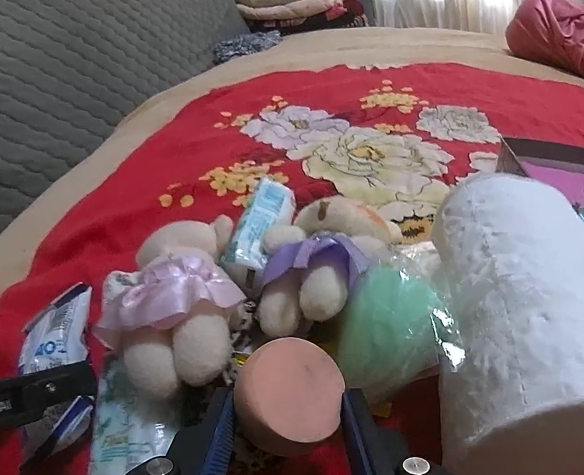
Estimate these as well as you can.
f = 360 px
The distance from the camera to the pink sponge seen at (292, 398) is 10.3 cm.
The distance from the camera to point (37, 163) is 54.5 cm.
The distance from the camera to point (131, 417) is 13.4 cm.
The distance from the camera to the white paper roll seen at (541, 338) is 8.1 cm.
